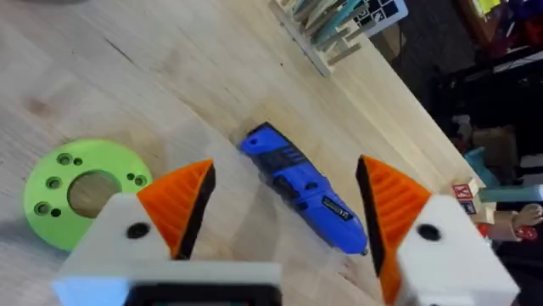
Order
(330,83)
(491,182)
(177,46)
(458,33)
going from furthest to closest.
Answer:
(458,33) > (491,182) > (330,83) > (177,46)

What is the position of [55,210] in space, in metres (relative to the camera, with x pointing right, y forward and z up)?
(-0.165, 0.233, -0.046)

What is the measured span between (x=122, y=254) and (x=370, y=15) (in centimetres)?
142.2

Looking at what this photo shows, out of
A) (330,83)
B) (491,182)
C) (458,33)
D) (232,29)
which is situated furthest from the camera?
(458,33)

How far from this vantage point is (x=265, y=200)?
1.167 feet

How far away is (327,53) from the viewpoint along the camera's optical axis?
0.442 meters

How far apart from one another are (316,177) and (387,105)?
0.249m

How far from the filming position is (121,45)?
0.294 meters

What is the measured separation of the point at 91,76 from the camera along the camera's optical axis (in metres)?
0.275

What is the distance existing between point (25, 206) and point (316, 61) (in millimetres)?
356

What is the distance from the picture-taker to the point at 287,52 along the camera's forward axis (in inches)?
16.35

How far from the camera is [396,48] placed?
6.788 feet

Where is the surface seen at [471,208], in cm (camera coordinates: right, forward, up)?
(37.0, 58.5, -11.3)

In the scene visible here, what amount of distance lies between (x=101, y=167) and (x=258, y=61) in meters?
0.217

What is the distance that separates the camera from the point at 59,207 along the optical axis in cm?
23.0

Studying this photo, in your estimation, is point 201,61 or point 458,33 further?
point 458,33

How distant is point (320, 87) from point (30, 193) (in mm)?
344

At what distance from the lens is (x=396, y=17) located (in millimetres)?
1260

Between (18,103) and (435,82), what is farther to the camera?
(435,82)

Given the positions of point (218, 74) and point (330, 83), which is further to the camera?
point (330, 83)

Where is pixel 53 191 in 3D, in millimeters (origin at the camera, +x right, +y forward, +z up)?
(-164, 229, -32)

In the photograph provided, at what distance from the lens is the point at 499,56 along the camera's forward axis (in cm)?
218.2

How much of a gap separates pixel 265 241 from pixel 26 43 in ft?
0.938
